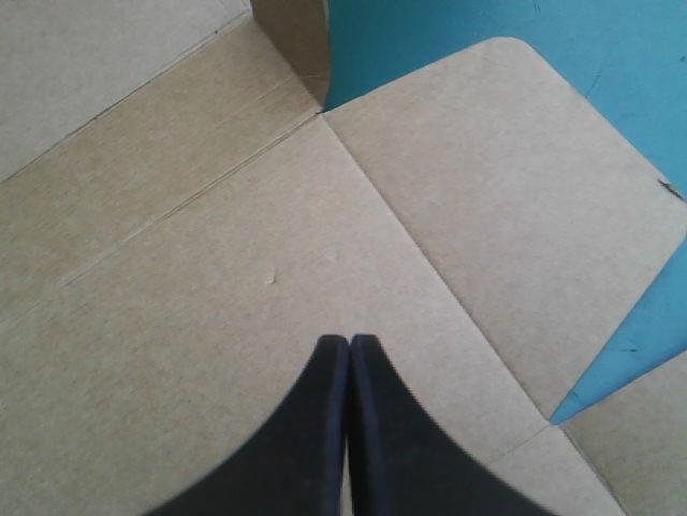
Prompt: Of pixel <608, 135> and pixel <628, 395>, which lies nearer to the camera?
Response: pixel <628, 395>

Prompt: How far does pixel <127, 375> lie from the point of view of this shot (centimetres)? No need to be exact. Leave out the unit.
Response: 24

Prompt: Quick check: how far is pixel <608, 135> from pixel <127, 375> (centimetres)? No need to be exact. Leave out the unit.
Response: 25

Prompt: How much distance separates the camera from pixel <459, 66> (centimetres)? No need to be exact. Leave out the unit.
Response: 28

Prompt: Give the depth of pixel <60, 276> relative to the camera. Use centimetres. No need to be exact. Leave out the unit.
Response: 27

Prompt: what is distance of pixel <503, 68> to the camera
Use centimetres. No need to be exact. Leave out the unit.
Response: 27

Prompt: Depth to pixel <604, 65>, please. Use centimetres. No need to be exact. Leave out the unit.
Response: 26

